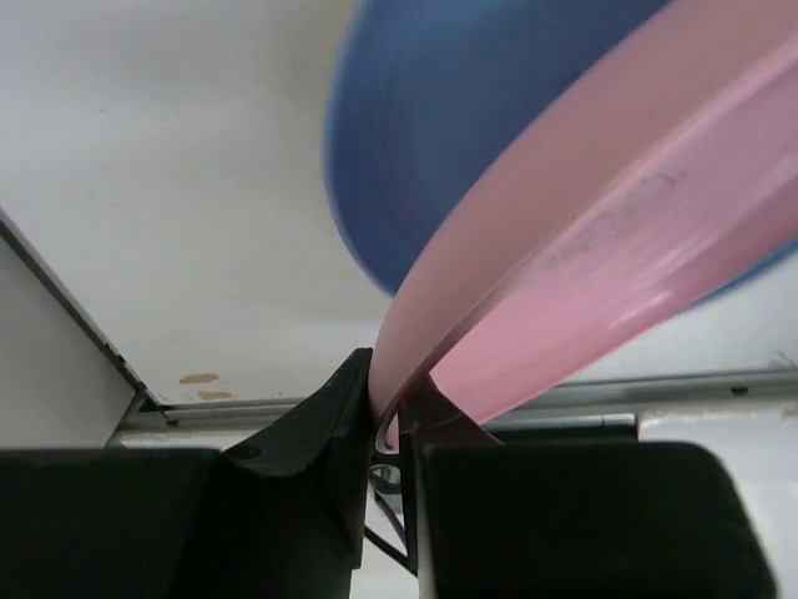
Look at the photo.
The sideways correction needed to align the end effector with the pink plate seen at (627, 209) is 7.5 centimeters to the right.
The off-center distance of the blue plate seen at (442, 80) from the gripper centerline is 2.1 centimeters to the right.
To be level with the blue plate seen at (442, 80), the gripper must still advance 9.8 centimeters.
